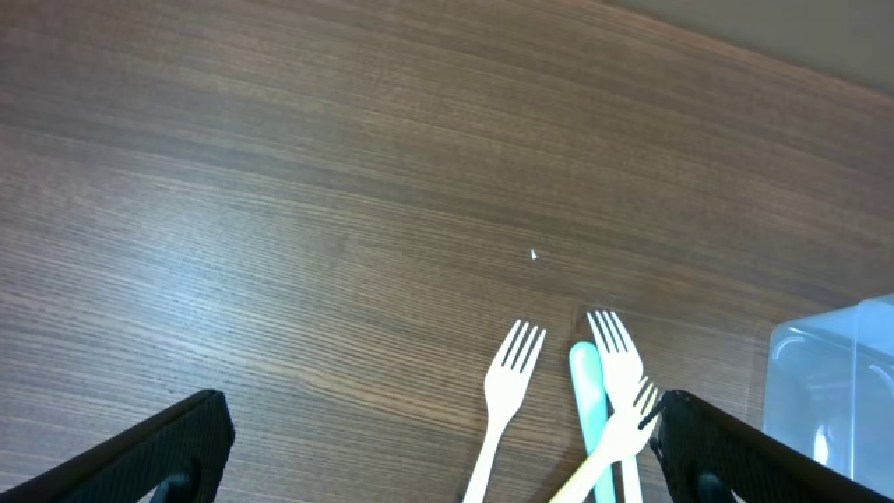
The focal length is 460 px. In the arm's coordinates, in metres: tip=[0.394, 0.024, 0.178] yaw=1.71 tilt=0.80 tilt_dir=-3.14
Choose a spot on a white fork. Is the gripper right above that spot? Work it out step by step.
White fork: pixel (510, 370)
Spot straight below the gripper: (401, 410)
Offset right in the picture ~ 0.068 m
Offset up in the picture ~ 0.025 m
Picture right, in the arm's axes = (cos(yaw), sin(yaw)) = (cos(1.71), sin(1.71)) = (-0.139, 0.990)
Picture up, in the arm's axes = (-sin(yaw), cos(yaw)) = (-0.990, -0.139)
Move = offset right * picture right + offset up * picture up = 0.068 * (-0.139, 0.990) + 0.025 * (-0.990, -0.139) = (-0.034, 0.064) m
New position = tip + move = (0.394, 0.024) + (-0.034, 0.064) = (0.360, 0.088) m
Distance to move = sqrt((-0.034)**2 + 0.064**2) = 0.072 m
Lined up (within 0.02 m)? 0.072 >= 0.02, so no
